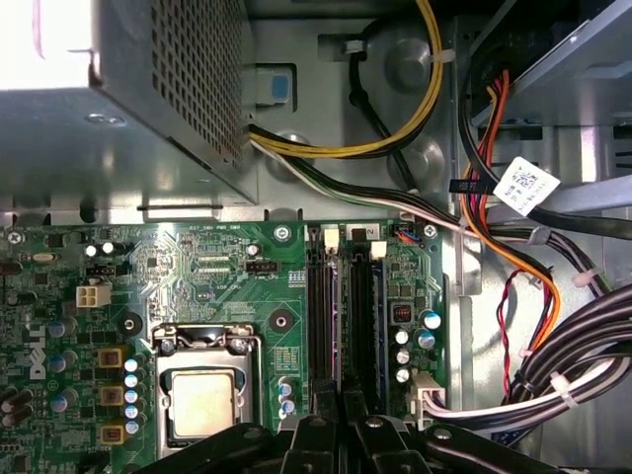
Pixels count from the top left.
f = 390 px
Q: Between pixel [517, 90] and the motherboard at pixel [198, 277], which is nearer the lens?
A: pixel [517, 90]
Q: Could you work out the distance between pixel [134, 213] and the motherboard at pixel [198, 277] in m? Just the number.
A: 0.048
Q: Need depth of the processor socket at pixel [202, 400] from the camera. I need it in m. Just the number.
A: 0.185
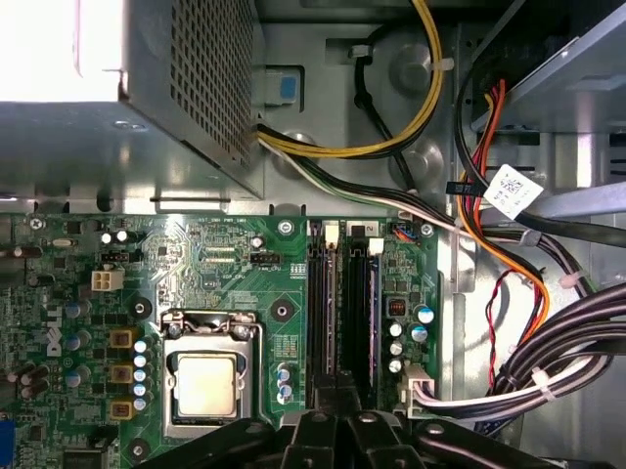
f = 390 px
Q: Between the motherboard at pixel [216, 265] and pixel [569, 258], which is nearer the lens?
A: pixel [569, 258]
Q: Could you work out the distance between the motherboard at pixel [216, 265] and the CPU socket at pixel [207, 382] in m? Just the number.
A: 0.059
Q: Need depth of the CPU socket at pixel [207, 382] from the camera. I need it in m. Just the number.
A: 0.196
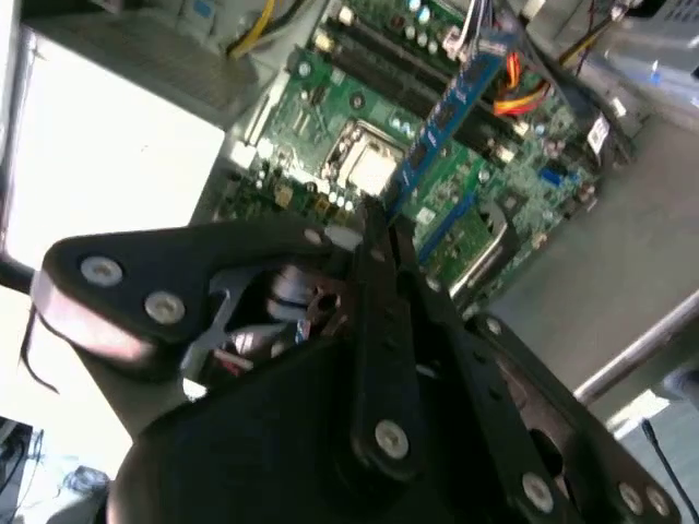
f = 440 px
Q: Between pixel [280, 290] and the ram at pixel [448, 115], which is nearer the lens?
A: pixel [280, 290]
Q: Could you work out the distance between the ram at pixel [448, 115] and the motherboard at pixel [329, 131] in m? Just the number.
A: 0.185
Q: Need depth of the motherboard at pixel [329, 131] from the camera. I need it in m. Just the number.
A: 0.321
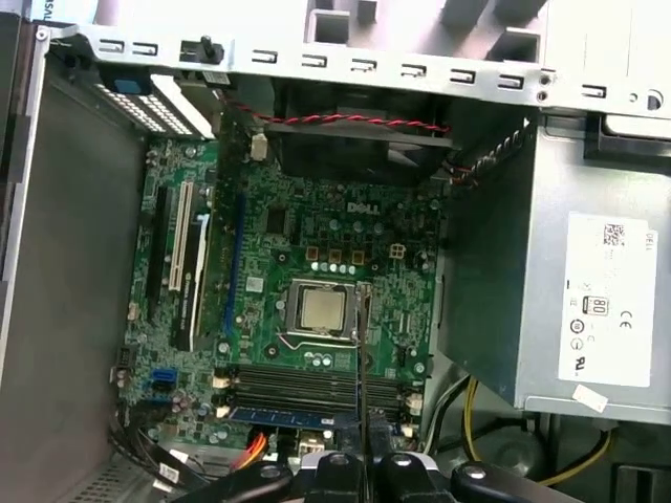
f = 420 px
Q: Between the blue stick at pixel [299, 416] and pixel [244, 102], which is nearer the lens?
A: pixel [244, 102]
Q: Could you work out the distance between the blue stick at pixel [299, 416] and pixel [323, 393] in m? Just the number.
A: 0.025
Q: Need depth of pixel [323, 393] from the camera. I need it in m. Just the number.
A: 0.326
